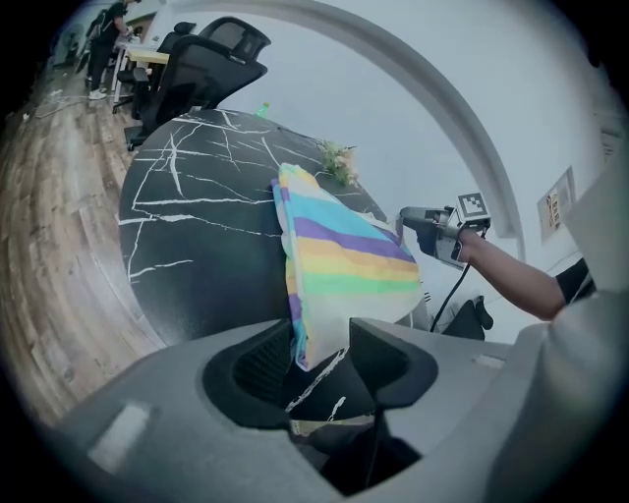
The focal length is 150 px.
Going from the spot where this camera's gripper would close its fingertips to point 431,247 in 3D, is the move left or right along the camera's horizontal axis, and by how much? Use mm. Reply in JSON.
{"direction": "right", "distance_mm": 263}

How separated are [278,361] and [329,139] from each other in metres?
1.085

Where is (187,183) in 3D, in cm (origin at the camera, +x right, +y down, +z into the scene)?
(-13.2, -6.5, 11.5)

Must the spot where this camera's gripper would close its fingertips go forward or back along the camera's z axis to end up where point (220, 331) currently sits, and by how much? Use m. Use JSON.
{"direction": "back", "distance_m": 0.030}

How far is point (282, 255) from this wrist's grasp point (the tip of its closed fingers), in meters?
0.075

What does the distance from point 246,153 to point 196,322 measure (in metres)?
0.248

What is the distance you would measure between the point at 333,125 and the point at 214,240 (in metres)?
1.033

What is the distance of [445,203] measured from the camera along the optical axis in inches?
31.27

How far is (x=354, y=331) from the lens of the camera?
8.8 cm

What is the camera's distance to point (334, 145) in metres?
0.442

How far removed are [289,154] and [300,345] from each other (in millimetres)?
378

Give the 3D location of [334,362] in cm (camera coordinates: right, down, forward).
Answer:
(1.6, 10.6, 11.6)

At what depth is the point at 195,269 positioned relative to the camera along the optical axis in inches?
3.50

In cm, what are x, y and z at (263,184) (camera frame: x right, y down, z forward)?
(-7.6, -9.0, 19.6)

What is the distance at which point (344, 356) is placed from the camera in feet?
0.441

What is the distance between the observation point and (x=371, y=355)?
6.8 centimetres

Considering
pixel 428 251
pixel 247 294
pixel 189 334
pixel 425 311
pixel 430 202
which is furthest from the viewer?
pixel 430 202

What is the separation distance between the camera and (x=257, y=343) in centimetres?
5.9

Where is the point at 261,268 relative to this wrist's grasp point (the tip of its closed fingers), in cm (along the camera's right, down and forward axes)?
(-5.7, -3.4, 1.8)

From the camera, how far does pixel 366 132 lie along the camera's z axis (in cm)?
74.8

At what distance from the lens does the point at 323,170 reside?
42.4cm

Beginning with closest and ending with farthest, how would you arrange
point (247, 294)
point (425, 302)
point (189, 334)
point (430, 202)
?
point (189, 334) → point (247, 294) → point (425, 302) → point (430, 202)

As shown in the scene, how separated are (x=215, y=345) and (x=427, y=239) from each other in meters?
0.407

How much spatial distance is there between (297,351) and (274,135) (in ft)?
1.554

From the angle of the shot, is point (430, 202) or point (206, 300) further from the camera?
point (430, 202)

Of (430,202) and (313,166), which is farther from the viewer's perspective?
(430,202)

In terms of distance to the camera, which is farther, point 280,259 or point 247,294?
point 280,259
